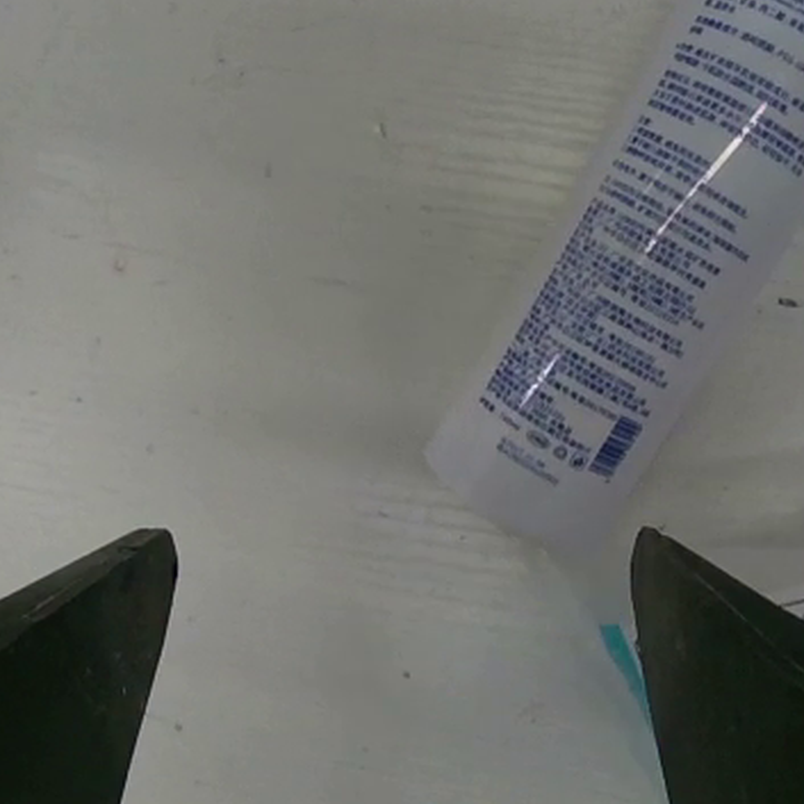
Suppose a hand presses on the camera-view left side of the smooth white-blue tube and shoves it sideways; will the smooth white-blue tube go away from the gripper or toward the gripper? away from the gripper
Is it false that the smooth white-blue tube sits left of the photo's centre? yes
